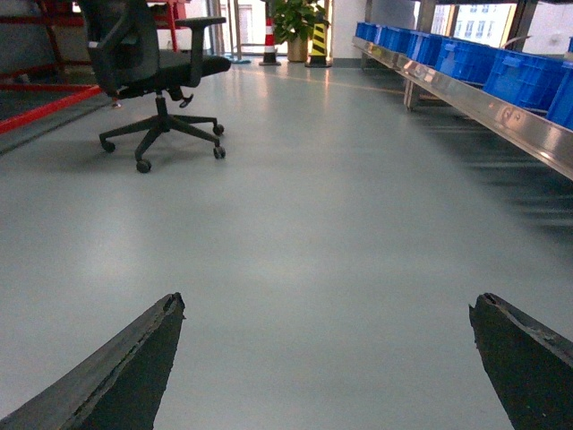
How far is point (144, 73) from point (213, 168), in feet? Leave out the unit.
1.6
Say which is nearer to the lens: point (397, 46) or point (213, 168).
point (213, 168)
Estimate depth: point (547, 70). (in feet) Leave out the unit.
3.7
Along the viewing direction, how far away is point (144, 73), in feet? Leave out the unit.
4.8
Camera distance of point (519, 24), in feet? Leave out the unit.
7.4
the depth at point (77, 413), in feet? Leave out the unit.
0.2
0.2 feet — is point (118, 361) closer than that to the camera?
No
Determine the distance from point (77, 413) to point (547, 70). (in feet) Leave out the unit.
4.7
